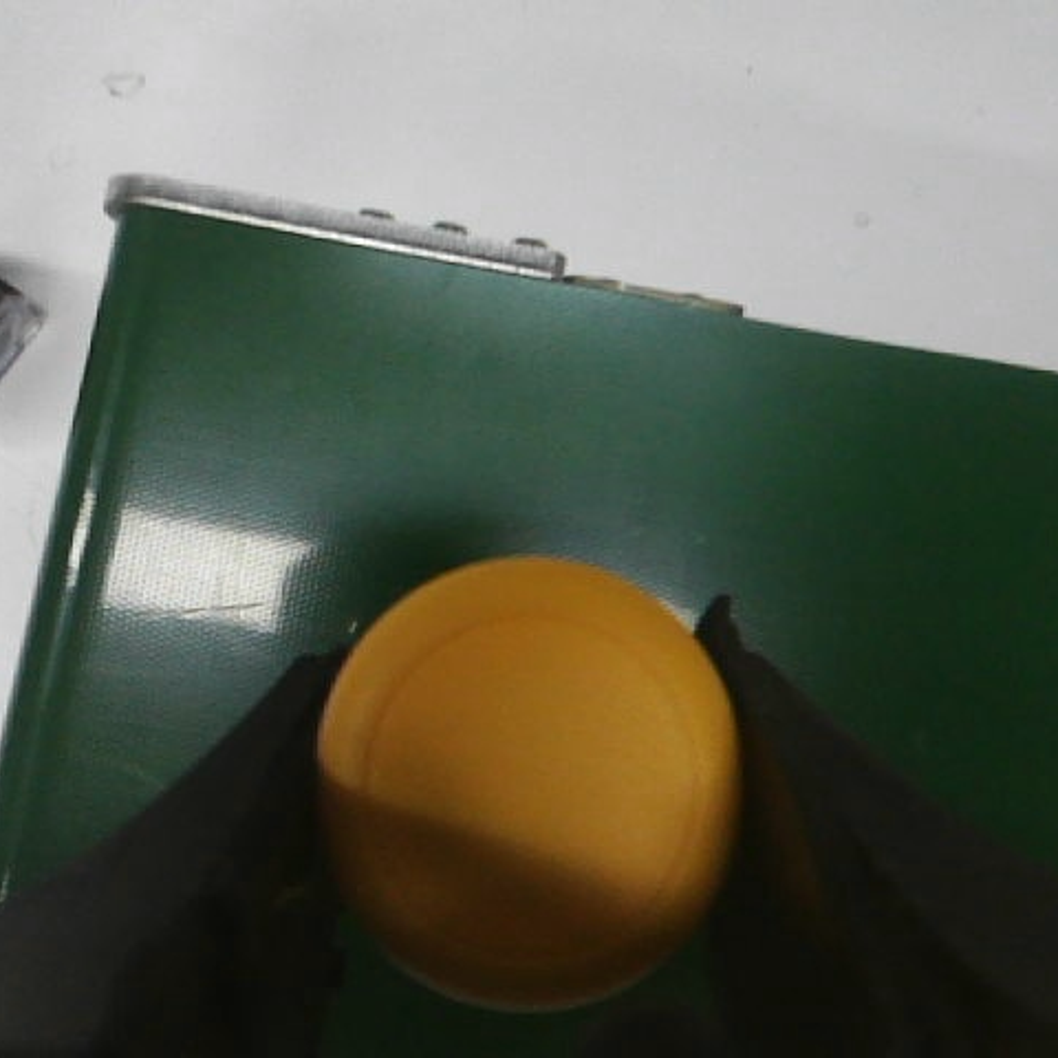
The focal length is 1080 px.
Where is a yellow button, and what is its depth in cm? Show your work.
Pixel: (527, 728)
Opposite edges: (529, 558), (529, 1008)
Size in pixels = 1008 − 558 = 450 px
Actual size ≈ 4.2 cm
Depth = focal length × actual size / size in pixels = 1080 × 4.2 / 450 = 10.1 cm
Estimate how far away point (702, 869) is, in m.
0.10
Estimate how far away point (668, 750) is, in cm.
10.3
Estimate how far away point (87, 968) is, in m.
0.07
